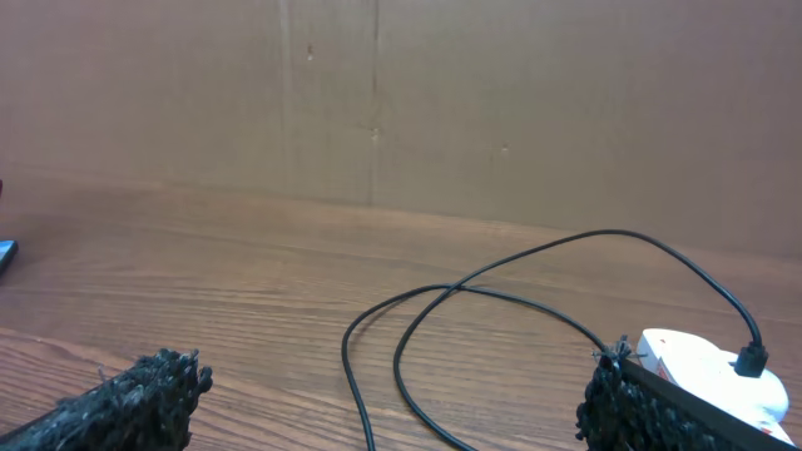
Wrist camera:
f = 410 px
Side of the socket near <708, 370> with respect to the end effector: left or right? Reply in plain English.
That's right.
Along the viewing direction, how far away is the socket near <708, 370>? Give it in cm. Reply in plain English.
It's roughly 27.9 centimetres from the lens.
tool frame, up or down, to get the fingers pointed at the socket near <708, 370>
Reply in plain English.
Go down.
